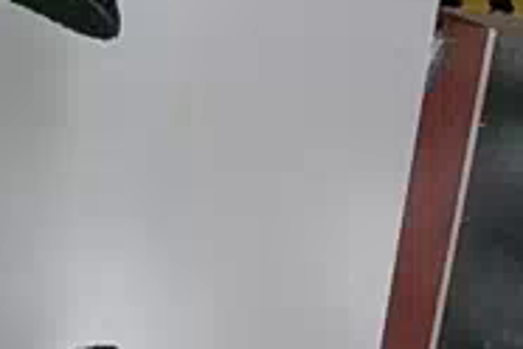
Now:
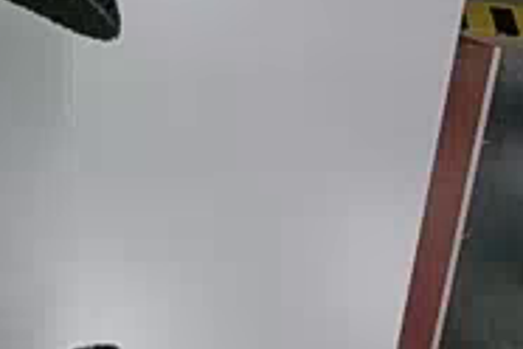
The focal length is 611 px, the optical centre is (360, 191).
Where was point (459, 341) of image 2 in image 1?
[457, 330]
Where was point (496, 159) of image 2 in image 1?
[493, 143]
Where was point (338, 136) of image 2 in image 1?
[315, 64]
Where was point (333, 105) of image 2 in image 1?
[307, 28]
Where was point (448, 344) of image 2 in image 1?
[449, 330]
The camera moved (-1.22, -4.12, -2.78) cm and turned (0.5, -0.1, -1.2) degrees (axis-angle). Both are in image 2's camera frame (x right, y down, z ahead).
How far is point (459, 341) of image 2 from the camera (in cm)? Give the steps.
Match in image 1: (457, 330)
Lens distortion: small
With the camera's turn undone = (457, 330) rotated by (-0.5, 0.1, 1.2) degrees = (455, 338)
Parallax in x = 455 - 459 = -4 px, too small to triangulate
Estimated depth ≈ 368.2 cm
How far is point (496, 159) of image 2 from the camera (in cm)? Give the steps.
Match in image 1: (493, 143)
Lens distortion: small
With the camera's turn undone = (493, 143) rotated by (-0.5, 0.1, 1.2) degrees = (495, 151)
Parallax in y = 151 - 159 = -8 px, too small to triangulate
Estimated depth ≈ 345.1 cm
